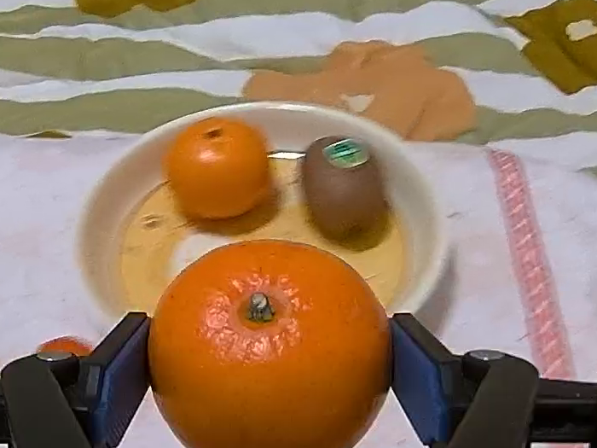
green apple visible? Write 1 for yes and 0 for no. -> 0
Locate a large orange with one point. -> <269, 356>
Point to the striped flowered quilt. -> <171, 26>
